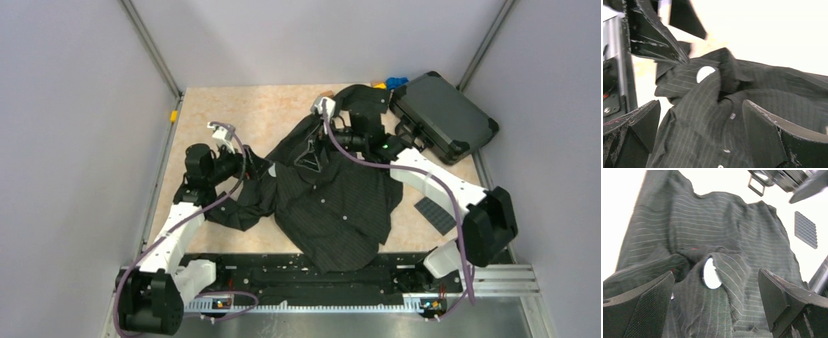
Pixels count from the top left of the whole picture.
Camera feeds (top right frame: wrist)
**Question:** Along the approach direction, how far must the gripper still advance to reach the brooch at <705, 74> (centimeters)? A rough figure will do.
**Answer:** 11 cm

